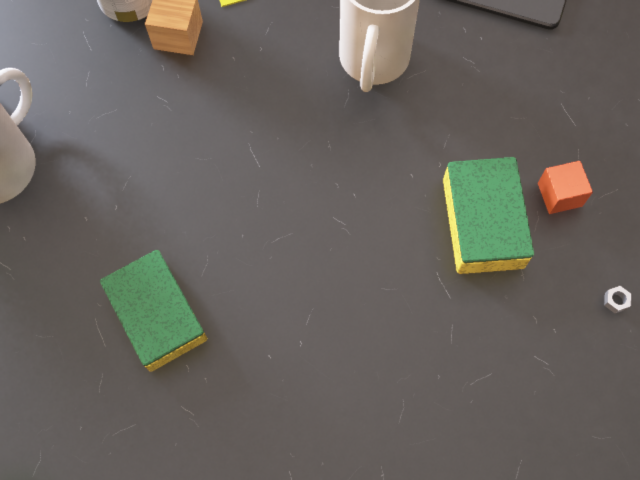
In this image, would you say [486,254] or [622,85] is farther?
[622,85]

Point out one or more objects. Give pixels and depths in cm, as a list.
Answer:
- cube [564,187]: 71.4 cm
- mug [378,33]: 70.3 cm

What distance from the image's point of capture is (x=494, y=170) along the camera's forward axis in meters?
0.717

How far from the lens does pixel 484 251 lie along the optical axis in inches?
27.17

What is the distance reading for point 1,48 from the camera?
80.9 centimetres

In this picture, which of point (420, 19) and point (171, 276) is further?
point (420, 19)

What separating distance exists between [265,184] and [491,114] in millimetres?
225

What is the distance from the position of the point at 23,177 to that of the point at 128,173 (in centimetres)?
9.3

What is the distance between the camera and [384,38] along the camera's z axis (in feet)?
2.363

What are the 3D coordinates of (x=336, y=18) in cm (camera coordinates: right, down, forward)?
(1.7, -22.2, 81.8)

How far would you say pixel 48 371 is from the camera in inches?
27.24

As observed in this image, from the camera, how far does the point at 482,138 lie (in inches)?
30.23

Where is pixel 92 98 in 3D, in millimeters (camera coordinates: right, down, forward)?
(-219, -136, 787)

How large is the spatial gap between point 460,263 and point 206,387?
240 mm

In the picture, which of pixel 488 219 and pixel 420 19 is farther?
pixel 420 19

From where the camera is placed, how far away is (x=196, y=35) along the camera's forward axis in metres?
0.803

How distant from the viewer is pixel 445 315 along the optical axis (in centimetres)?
70.6

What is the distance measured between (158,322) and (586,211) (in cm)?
39.2
